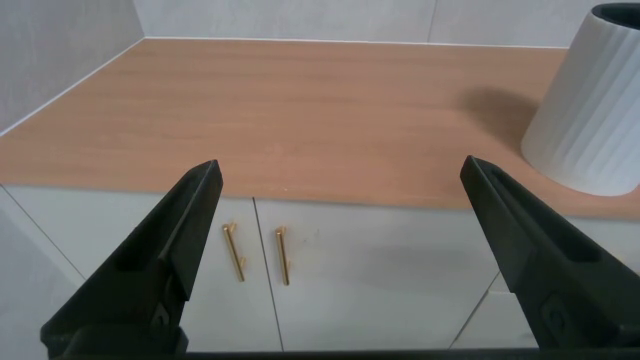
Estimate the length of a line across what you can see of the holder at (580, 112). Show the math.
Real size ≈ 19.9 cm
Opposite edges: (580, 26), (580, 191)
Size in the image = 191 - 26 = 165 px
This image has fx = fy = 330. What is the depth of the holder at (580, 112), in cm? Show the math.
Distance = focal length × real size / size in the image = 330 × 19.9 / 165 = 39.8 cm
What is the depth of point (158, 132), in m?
0.522
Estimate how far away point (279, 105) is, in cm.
58.5
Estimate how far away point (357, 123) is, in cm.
54.0
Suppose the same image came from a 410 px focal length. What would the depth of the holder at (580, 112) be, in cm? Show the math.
Distance = focal length × real size / size in the image = 410 × 19.9 / 165 = 49.4 cm
